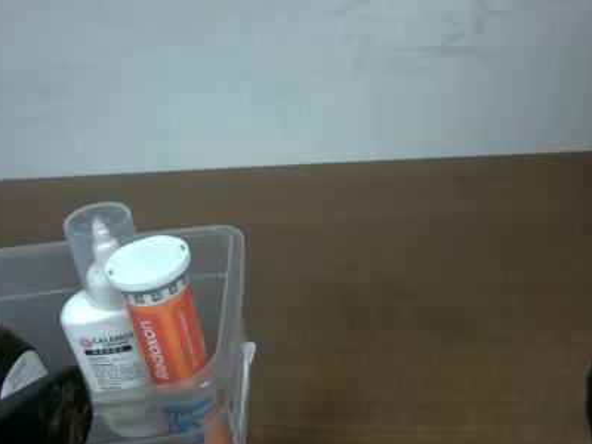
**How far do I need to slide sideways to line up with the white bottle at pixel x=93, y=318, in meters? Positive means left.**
0.110

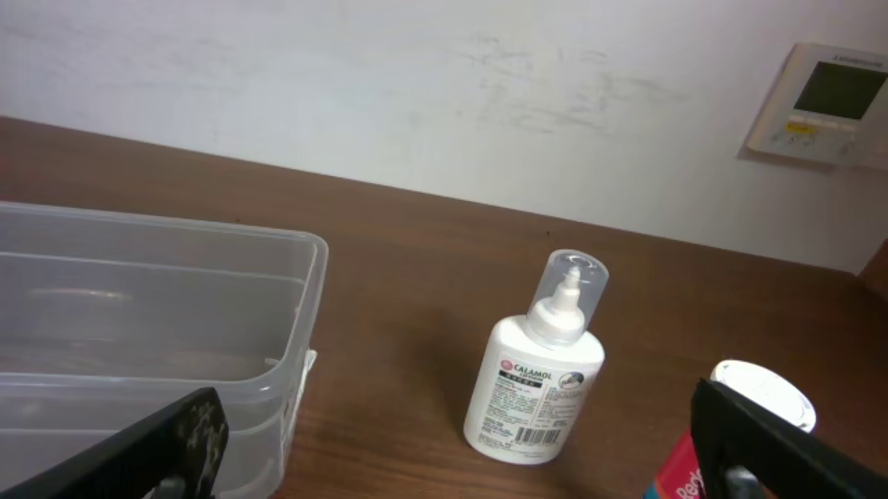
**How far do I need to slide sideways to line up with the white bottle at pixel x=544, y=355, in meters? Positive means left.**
-0.055

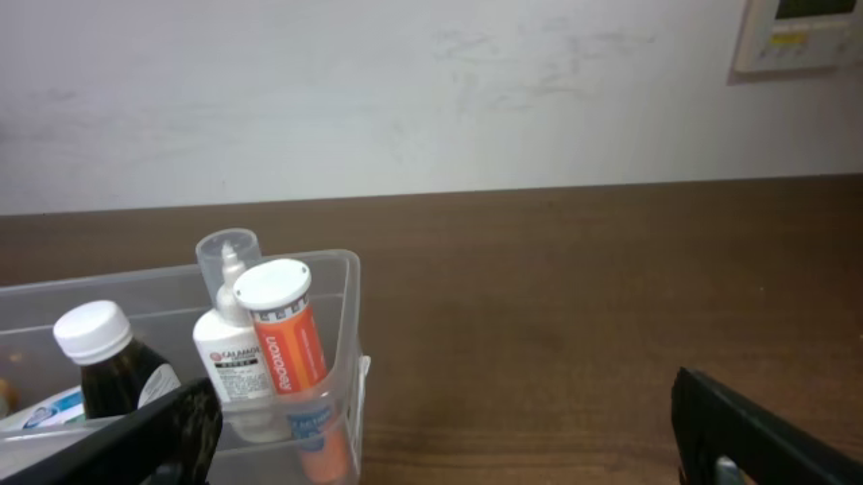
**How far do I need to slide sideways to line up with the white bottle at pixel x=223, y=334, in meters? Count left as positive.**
0.110

